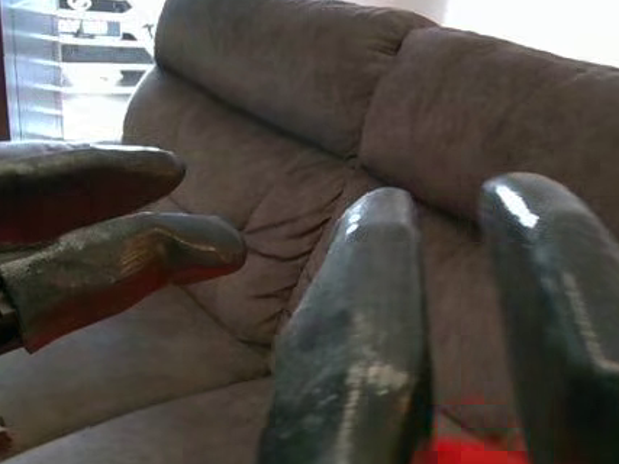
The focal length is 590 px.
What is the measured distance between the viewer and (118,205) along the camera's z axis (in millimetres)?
207

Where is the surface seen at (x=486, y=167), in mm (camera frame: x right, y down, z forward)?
(183, -67, 587)

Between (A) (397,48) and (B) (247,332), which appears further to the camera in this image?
(B) (247,332)

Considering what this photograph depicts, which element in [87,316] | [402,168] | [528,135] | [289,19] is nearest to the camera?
[87,316]

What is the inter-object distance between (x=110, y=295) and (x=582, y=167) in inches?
17.88

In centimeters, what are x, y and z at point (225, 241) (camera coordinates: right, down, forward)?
(-2.7, 0.3, 19.5)

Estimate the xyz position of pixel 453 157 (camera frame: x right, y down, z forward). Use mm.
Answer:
(158, -82, 628)

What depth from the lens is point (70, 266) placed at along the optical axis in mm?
164

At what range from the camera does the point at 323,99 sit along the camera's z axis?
2.698ft

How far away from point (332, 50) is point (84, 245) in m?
0.69

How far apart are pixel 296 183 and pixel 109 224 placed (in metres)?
0.68

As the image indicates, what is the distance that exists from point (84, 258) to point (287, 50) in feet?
2.43

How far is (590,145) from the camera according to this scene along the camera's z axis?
496 millimetres

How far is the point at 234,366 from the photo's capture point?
0.81 m

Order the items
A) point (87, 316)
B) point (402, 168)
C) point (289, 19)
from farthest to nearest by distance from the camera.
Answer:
point (289, 19), point (402, 168), point (87, 316)

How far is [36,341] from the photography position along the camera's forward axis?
0.529 ft

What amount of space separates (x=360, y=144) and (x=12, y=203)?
25.19 inches

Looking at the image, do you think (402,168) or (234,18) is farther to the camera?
(234,18)

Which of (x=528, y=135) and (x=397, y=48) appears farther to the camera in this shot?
(x=397, y=48)

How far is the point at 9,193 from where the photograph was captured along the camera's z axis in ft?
0.58

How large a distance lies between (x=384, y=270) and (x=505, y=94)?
21.61 inches

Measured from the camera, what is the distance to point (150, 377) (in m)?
0.77

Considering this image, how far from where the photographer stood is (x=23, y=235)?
0.19 m
